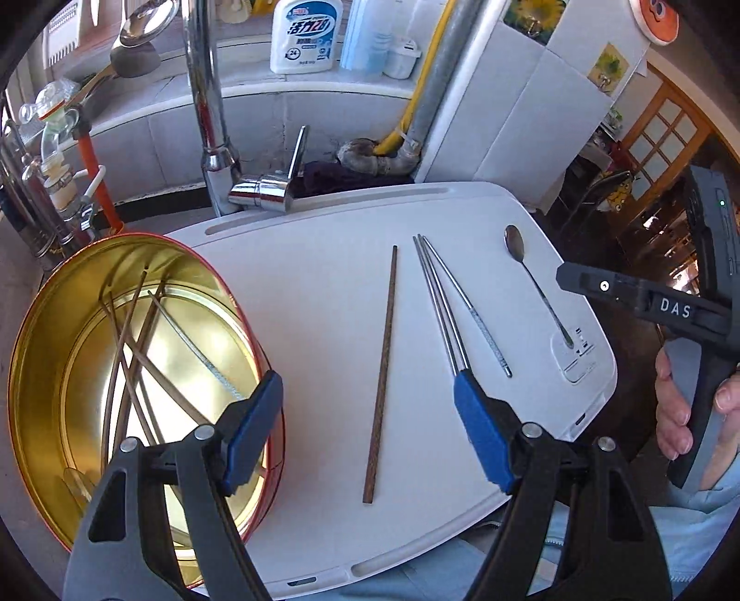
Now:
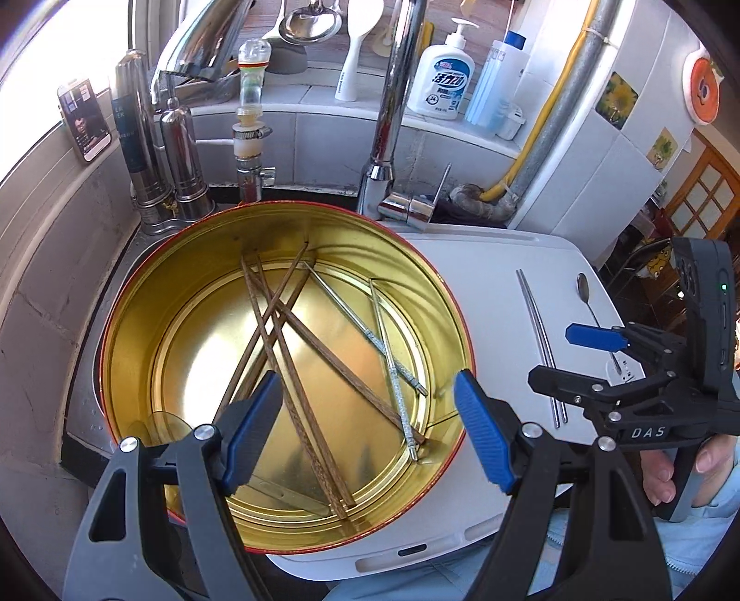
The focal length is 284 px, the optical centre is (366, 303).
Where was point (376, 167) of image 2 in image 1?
[212, 156]
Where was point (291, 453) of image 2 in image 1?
hidden
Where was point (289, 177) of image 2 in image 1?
[161, 180]
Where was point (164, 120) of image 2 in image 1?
[24, 178]
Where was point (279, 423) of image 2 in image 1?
hidden
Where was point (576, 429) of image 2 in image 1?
hidden
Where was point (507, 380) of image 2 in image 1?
[392, 391]
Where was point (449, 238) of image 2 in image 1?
[321, 212]
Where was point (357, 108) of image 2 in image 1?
hidden
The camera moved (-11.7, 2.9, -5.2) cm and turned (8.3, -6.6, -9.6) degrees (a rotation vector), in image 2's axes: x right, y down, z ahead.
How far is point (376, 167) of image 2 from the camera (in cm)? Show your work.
Same point in image 1: (212, 156)
Lens distortion: too large to triangulate
Depth by eye: about 31.6 cm
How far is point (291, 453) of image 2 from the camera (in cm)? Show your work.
Same point in image 1: hidden, so can't triangulate
Depth by eye: about 19.8 cm
